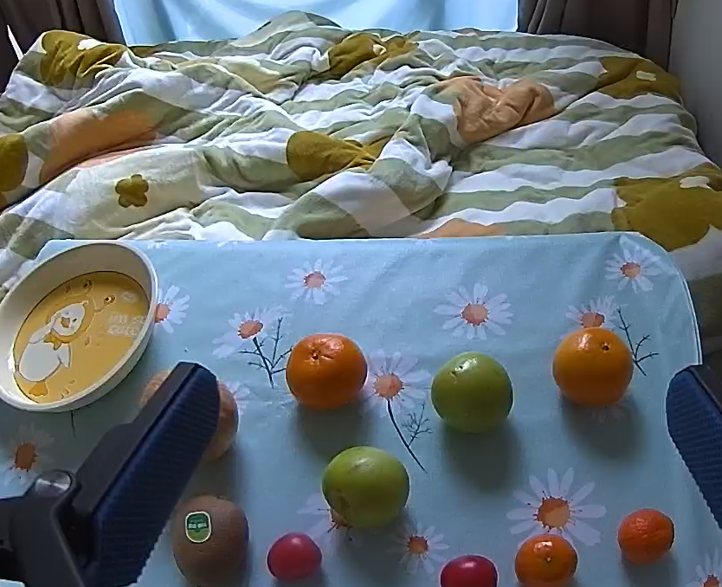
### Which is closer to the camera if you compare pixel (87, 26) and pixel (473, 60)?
Pixel (473, 60).

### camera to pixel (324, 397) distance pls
368 mm.

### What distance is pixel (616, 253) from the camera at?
458 mm.

